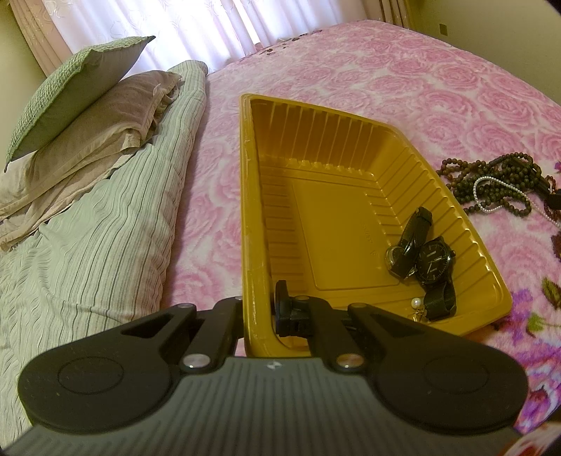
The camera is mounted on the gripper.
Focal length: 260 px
Measured from the camera, the bed at 385,70 is 0.539 m away.
Checking the surface at 274,335 against the pearl earring at 416,302, the farther from the camera turns out to be the pearl earring at 416,302.
Seen from the camera, the yellow tray at 392,140 lies at a depth of 0.300 m.
The picture puts the surface at 77,201 at a depth of 0.486 m.
